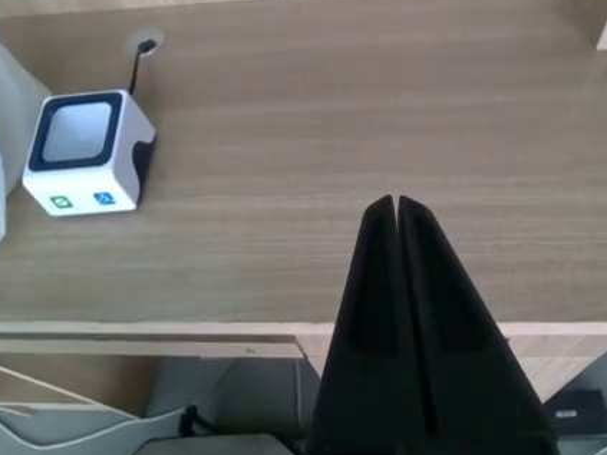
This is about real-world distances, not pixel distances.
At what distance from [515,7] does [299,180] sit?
373mm

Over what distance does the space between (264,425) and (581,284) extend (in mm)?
844

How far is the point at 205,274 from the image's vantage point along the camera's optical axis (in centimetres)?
45.2

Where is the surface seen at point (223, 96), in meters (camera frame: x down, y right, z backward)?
(-0.158, -0.096, -0.587)

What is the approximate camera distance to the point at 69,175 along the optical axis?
0.476m

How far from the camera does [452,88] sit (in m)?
0.529

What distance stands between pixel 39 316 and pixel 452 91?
1.585 feet

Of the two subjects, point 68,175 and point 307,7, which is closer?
point 68,175

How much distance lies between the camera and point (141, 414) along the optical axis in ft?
3.678

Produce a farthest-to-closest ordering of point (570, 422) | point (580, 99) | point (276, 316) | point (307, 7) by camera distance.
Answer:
1. point (570, 422)
2. point (307, 7)
3. point (580, 99)
4. point (276, 316)

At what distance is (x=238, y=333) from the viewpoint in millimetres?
441

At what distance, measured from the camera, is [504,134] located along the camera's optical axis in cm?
48.2

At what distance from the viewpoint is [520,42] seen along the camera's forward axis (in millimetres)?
550

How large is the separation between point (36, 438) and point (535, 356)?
3.756 feet

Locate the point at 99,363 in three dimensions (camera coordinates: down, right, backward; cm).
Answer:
(27.8, -41.2, -99.8)

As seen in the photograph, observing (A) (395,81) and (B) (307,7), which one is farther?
(B) (307,7)

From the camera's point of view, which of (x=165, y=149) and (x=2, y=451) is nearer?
(x=165, y=149)

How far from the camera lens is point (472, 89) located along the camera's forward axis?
523 millimetres

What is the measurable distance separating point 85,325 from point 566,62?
58.2cm

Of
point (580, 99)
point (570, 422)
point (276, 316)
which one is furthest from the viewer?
point (570, 422)

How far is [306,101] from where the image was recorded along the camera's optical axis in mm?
558

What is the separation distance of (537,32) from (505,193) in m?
0.251

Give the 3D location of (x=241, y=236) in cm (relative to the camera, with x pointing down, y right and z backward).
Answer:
(0.8, -5.9, -47.0)
